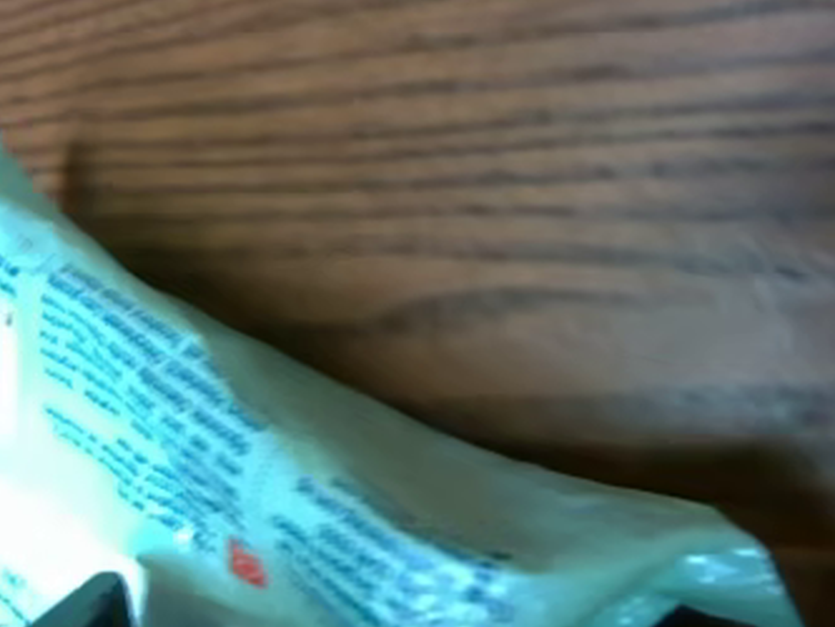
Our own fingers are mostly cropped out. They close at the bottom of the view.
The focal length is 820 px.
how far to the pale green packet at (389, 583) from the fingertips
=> 2.2 centimeters
